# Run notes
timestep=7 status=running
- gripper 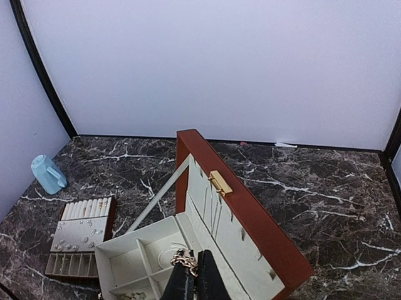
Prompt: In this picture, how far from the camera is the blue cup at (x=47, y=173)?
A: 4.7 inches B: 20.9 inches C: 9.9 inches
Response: B

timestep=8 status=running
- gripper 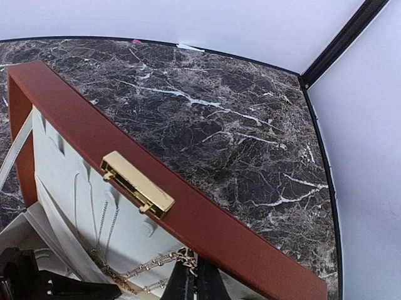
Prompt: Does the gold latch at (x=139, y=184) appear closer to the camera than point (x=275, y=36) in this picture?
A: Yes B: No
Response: A

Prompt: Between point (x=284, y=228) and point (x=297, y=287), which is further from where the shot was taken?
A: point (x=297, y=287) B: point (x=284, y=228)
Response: B

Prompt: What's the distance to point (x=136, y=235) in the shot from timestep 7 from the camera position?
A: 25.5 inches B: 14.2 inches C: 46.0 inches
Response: B

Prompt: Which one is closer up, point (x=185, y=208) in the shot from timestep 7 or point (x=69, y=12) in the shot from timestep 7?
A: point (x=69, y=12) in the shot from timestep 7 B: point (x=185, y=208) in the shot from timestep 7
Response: B

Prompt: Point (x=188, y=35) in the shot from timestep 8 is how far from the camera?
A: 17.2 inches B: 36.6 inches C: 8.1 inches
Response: A

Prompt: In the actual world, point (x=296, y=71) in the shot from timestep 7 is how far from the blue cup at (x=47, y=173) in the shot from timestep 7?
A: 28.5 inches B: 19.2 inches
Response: A

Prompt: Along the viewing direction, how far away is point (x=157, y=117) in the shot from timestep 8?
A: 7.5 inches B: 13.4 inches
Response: B

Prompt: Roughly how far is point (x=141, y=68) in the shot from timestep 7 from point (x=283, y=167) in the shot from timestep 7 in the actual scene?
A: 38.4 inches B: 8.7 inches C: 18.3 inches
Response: C

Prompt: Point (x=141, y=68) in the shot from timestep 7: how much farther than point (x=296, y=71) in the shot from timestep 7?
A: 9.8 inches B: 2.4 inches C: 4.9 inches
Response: C

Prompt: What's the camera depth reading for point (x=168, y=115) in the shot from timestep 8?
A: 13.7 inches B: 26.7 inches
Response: A

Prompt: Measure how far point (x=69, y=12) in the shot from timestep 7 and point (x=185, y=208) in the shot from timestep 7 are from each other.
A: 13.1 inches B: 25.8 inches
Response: B

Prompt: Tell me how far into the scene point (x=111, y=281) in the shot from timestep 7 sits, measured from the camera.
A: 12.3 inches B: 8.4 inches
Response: A

